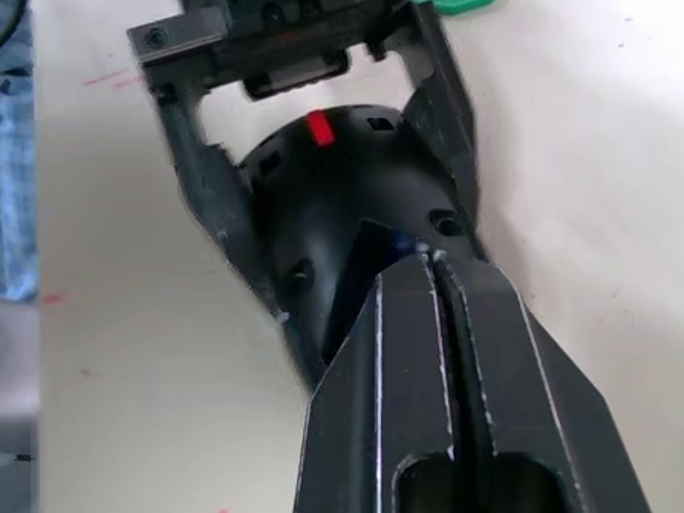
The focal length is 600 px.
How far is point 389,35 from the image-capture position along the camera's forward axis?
186 millimetres

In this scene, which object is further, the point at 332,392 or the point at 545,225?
the point at 545,225

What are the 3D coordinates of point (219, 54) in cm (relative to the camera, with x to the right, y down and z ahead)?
(-3.4, -5.6, 16.4)

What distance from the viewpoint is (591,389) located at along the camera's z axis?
64 millimetres

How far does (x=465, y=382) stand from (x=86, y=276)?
0.178 meters

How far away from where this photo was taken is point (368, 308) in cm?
7.5

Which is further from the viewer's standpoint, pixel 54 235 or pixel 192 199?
pixel 54 235

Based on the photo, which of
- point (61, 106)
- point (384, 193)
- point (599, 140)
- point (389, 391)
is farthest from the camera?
point (61, 106)

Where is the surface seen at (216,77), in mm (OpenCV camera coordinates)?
(-36, -51, 172)

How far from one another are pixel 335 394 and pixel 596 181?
0.501 ft

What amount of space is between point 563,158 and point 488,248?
1.75 inches

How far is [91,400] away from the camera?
184 mm

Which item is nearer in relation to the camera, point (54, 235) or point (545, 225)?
point (545, 225)

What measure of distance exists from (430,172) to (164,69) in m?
0.078

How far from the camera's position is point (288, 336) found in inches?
6.31

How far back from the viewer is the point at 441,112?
6.83 inches

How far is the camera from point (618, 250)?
0.173 metres

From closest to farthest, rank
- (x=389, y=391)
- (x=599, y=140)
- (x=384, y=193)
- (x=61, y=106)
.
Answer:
(x=389, y=391) < (x=384, y=193) < (x=599, y=140) < (x=61, y=106)

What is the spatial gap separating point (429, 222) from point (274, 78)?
7.4 centimetres

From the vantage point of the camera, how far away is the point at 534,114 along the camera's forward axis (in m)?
0.209

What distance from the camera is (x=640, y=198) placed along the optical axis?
18.2 cm

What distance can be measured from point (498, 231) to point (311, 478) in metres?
0.138

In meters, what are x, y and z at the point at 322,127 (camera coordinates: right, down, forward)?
(-0.006, -0.039, 0.180)
